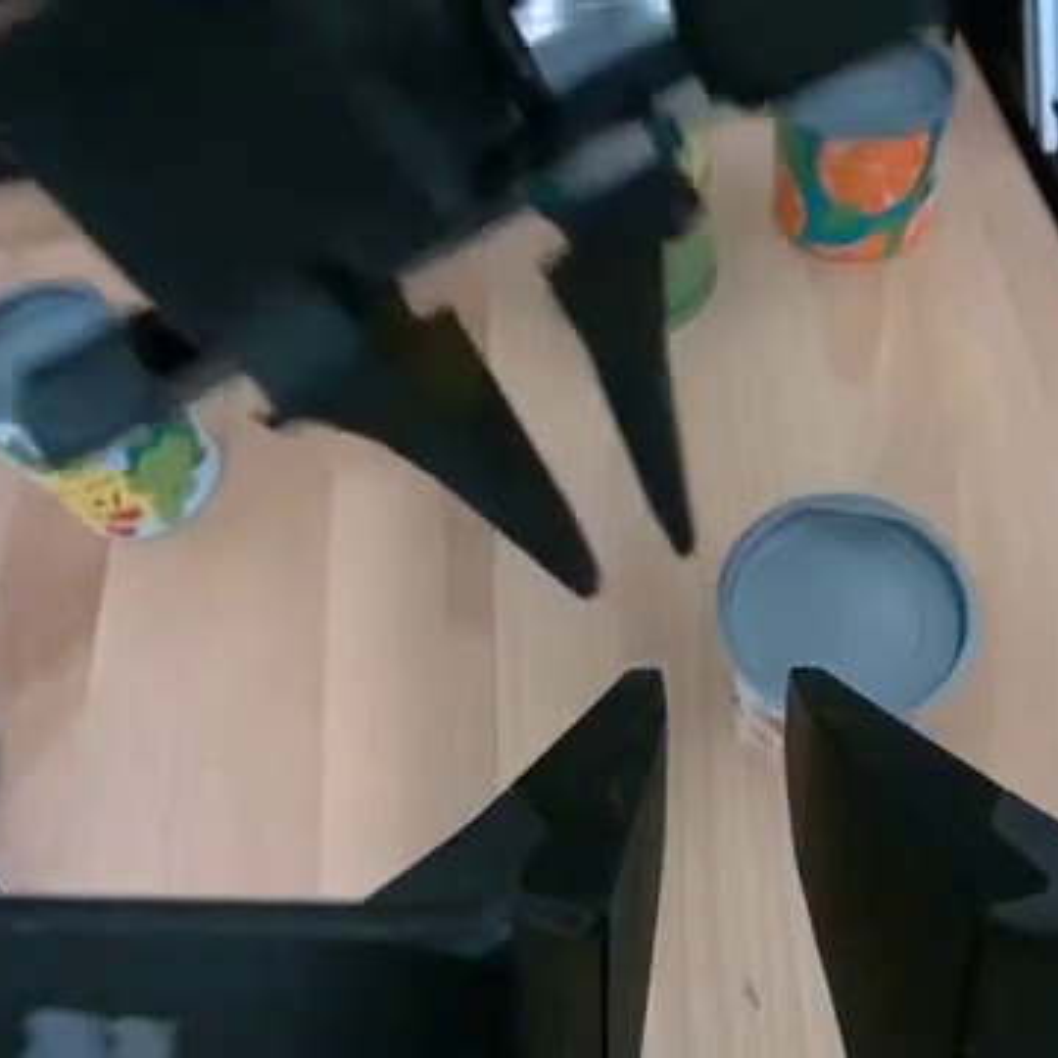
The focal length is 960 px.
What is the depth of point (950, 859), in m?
0.064
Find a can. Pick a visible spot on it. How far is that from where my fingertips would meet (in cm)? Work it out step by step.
Where the fingertips would meet: pixel (720, 704), depth ~ 11.0 cm
Can: pixel (862, 127), depth ~ 31.9 cm
Ahead = object depth - fingertip depth = 31.9 - 11.0 = 20.9 cm
Right of the fingertips ~ 6.8 cm
Down from the fingertips ~ -15.7 cm
Distance = sqrt(ahead**2 + right**2 + down**2) = sqrt(20.9**2 + 6.8**2 + (-15.7)**2) = 27.0 cm
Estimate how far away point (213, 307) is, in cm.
13.2
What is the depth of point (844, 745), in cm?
8.4
